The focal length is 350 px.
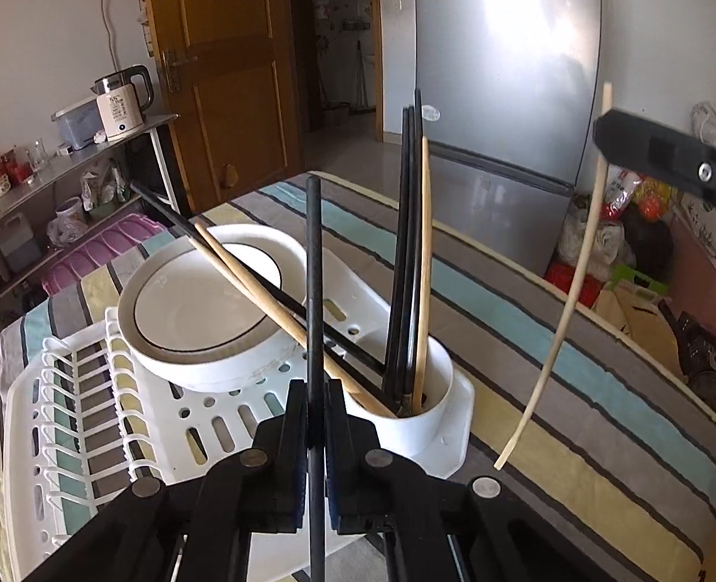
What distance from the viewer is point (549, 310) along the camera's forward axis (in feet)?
1.110

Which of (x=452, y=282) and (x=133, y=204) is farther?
(x=133, y=204)

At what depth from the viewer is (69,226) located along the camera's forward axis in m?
1.008

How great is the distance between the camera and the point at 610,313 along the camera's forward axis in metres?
0.766

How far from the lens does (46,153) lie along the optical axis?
892 millimetres

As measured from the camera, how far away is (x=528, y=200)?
2.842ft

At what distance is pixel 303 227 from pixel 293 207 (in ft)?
0.187

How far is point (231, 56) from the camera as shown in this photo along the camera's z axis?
120.0 cm

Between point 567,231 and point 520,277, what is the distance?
2.688ft

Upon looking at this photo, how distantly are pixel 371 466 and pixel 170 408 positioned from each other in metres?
0.231

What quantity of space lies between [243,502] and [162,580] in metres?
0.027

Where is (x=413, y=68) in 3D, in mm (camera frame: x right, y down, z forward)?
(485, -1743, 2313)

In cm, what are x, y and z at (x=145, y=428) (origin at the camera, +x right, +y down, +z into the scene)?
(-16.2, 10.7, 21.8)

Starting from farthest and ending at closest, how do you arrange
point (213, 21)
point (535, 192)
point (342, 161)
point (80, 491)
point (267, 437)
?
point (342, 161)
point (213, 21)
point (535, 192)
point (80, 491)
point (267, 437)

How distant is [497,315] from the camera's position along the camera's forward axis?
333mm

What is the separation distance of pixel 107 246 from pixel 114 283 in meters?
1.019

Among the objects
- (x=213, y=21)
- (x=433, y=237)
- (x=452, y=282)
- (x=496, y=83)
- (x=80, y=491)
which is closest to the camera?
(x=80, y=491)

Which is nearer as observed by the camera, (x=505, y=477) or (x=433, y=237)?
(x=505, y=477)

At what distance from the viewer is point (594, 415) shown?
0.796 feet

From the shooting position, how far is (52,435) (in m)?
0.195

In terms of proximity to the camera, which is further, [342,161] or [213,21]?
[342,161]

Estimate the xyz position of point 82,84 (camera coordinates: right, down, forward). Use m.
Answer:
(-1.121, -0.898, 0.915)

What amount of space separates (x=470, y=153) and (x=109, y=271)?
89.3 centimetres
